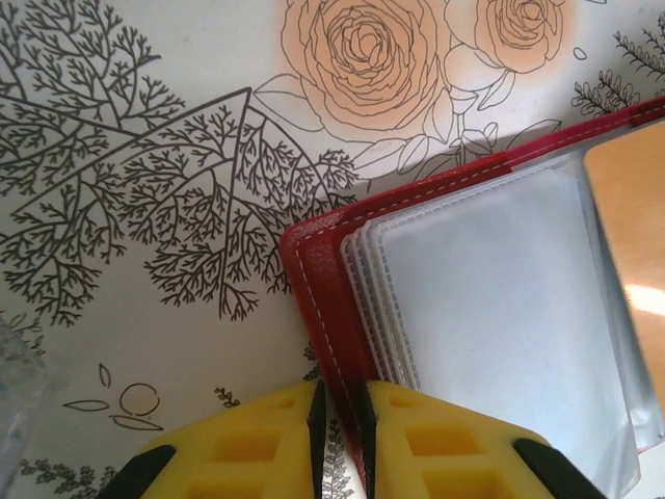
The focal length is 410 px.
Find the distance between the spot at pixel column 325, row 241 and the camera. 8.7 cm.
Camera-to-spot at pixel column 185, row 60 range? 7.9 cm.
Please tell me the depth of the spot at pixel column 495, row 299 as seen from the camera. 9.3 cm.
